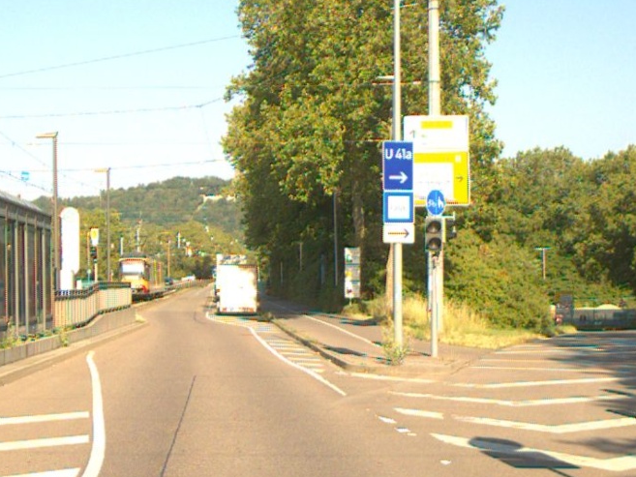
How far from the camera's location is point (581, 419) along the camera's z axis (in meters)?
20.4

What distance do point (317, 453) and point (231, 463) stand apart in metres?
1.45

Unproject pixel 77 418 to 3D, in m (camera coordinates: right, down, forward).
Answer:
(-3.10, 2.21, 19.97)

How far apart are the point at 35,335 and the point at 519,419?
559 inches

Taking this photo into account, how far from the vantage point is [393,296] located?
209 ft

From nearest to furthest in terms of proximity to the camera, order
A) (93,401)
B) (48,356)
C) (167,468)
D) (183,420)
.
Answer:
(167,468), (183,420), (93,401), (48,356)

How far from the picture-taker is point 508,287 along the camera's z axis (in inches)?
2995

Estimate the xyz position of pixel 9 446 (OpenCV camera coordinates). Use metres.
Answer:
(-3.26, 2.09, 16.35)

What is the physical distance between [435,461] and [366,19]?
159 ft

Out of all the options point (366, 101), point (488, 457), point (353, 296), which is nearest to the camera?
point (488, 457)

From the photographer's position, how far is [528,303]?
77.5 m

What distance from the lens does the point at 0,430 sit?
18.2 metres

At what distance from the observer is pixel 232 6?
7680cm

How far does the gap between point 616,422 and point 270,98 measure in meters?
57.6

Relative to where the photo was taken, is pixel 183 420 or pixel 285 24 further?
pixel 285 24

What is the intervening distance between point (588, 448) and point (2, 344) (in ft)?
46.4

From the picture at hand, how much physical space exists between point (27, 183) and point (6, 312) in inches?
1426

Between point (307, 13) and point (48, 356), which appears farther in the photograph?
point (307, 13)

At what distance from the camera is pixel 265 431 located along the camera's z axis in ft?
61.0

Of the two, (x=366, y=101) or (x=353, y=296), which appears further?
(x=353, y=296)

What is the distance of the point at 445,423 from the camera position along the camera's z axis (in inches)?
781

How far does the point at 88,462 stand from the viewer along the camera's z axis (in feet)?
48.7

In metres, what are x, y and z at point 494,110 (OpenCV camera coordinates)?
(7.29, -5.06, 65.41)
